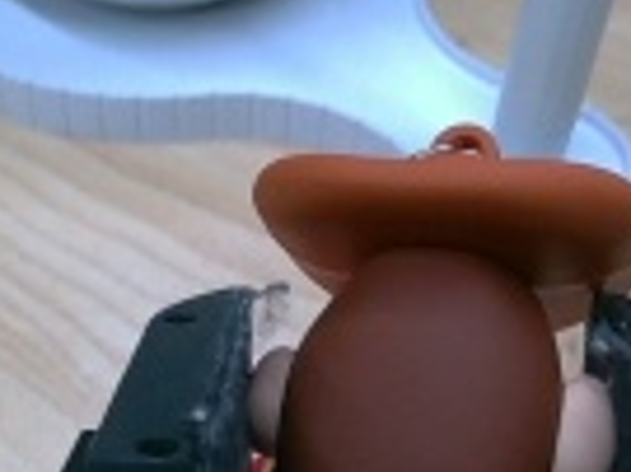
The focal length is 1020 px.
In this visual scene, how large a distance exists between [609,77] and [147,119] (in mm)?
142

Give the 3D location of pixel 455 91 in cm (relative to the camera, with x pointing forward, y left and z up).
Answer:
(28.7, -3.9, 4.0)

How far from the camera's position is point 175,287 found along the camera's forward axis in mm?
246

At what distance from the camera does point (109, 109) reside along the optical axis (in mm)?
280

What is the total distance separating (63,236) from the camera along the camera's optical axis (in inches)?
10.13

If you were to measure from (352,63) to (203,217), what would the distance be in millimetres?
67

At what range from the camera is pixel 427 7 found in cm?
31.7

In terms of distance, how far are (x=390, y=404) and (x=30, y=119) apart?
0.22 m

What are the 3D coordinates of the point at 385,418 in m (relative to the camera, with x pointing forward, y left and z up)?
(0.087, -0.006, -0.016)

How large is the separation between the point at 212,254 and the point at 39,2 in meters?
0.11

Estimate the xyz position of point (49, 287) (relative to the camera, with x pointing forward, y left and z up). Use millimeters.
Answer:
(244, 63, -13)

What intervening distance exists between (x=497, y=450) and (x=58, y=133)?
22.2 cm

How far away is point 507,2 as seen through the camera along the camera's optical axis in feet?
1.13

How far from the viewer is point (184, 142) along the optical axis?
11.24 inches

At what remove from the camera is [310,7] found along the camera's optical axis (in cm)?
31.5

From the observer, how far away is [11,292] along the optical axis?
243mm

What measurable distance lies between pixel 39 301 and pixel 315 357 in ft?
0.53

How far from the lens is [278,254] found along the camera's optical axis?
0.26 metres
